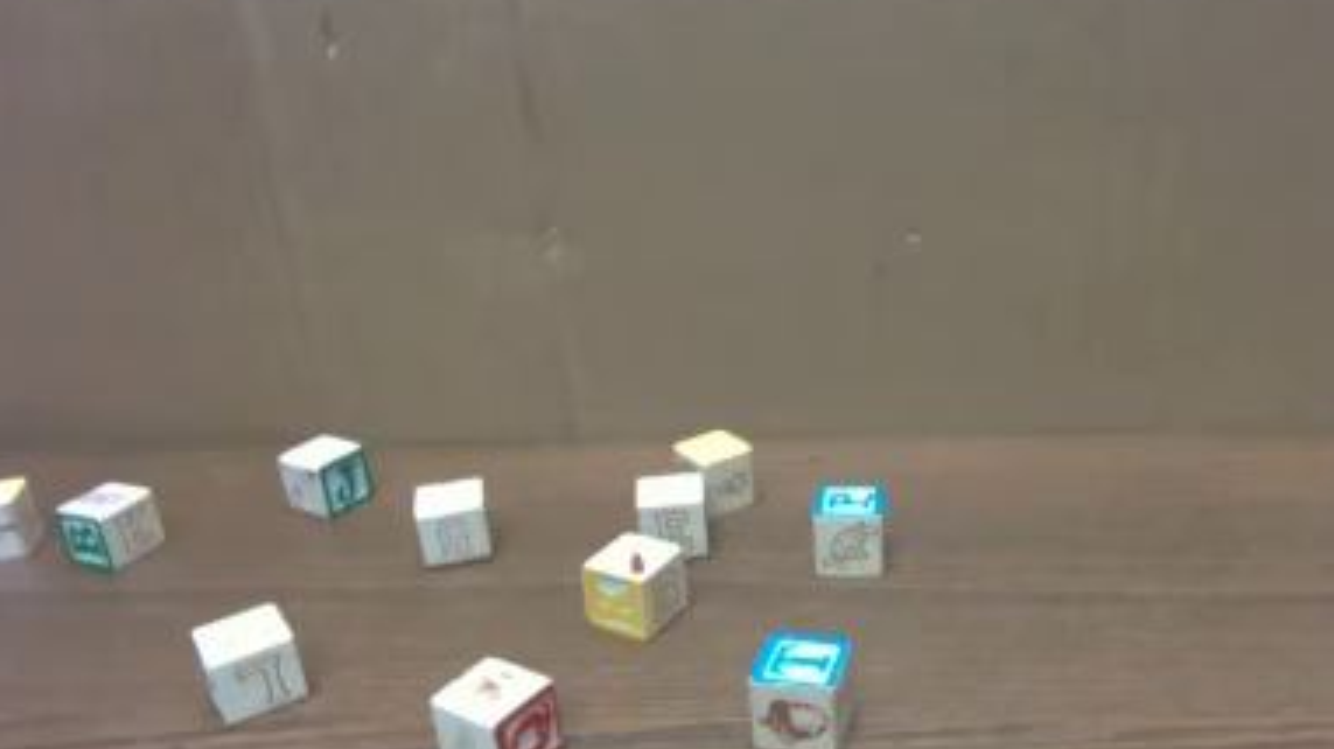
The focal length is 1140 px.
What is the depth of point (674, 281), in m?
0.613
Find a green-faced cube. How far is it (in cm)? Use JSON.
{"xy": [323, 467], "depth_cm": 56.7}
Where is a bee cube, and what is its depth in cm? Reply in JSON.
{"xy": [796, 687], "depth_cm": 38.3}
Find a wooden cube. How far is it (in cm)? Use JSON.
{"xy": [495, 708], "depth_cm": 37.9}
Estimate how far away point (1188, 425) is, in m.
0.627
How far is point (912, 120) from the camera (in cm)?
56.9
